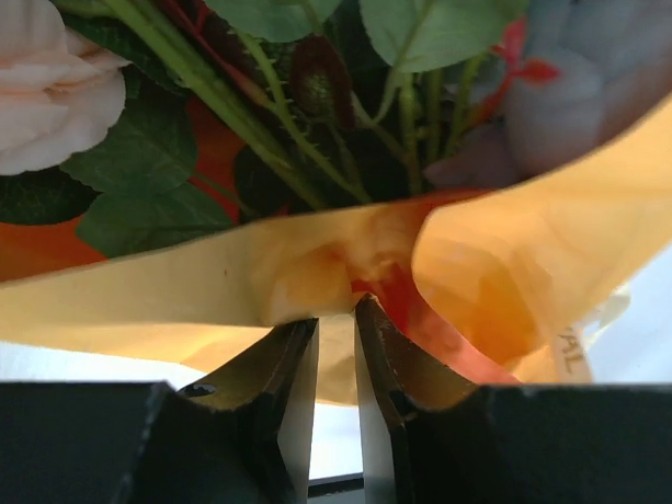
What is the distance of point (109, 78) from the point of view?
88 mm

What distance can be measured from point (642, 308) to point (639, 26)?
0.395m

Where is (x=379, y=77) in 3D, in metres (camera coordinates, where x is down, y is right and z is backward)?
(-0.040, 0.010, -0.098)

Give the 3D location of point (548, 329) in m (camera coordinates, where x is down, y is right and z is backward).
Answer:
(0.028, 0.077, -0.153)

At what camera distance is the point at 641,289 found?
36.4 centimetres

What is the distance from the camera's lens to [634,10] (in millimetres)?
82

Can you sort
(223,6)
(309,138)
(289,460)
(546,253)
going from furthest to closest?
(546,253) → (309,138) → (223,6) → (289,460)

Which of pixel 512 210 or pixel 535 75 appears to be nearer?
pixel 535 75

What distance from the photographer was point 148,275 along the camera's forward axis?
0.405 ft

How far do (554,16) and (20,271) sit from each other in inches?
5.61

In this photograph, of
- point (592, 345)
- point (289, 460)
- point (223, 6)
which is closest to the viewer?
point (289, 460)

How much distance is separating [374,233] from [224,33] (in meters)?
0.065

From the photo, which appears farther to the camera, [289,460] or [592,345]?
[592,345]

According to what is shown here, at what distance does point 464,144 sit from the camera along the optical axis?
114 millimetres

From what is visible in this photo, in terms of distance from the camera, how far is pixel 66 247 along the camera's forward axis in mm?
116

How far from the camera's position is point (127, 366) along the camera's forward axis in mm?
198

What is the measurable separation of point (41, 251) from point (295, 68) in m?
0.083

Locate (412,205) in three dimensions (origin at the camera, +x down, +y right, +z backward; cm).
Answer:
(-1.3, 2.1, -12.0)

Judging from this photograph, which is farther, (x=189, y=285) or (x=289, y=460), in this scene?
(x=189, y=285)

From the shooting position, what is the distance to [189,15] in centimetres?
8.7

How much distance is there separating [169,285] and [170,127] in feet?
0.152

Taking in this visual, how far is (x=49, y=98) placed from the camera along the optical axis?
0.083m
